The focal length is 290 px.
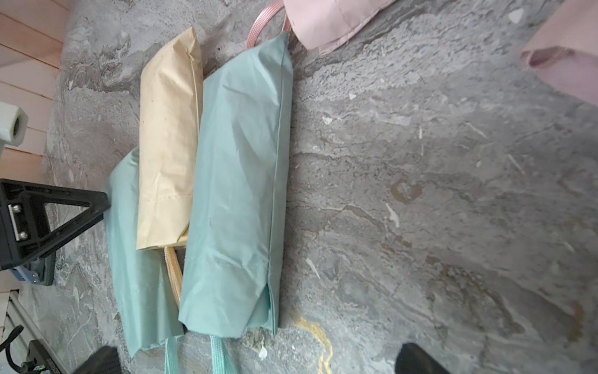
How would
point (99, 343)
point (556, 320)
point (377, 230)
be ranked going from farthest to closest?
point (99, 343) → point (377, 230) → point (556, 320)

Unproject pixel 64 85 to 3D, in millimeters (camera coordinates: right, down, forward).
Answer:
(-468, -188, 528)

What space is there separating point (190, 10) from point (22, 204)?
238 millimetres

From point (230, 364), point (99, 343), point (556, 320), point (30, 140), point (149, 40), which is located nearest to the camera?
point (556, 320)

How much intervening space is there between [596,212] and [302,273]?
0.13 metres

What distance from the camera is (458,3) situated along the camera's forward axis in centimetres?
16.5

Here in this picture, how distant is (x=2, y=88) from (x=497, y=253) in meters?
0.78

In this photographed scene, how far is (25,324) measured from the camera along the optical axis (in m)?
0.46

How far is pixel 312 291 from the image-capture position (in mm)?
182

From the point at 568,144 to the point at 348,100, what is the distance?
4.03 inches

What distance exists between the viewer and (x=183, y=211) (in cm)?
20.7

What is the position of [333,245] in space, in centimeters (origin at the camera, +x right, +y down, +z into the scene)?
(2.0, 3.3, 17.9)

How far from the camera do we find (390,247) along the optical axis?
16.2 centimetres

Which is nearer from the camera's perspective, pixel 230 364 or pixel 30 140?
pixel 230 364

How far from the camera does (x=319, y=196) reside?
7.48 inches

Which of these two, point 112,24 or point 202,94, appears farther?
point 112,24

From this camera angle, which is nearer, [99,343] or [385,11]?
[385,11]

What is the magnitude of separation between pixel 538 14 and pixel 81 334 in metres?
0.50

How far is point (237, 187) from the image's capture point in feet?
0.57

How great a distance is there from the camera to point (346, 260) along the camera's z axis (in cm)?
17.3

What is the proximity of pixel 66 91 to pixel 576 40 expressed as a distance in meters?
0.68

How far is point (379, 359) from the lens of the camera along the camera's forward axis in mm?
156

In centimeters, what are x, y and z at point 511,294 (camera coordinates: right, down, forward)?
(8.9, 4.3, 13.4)
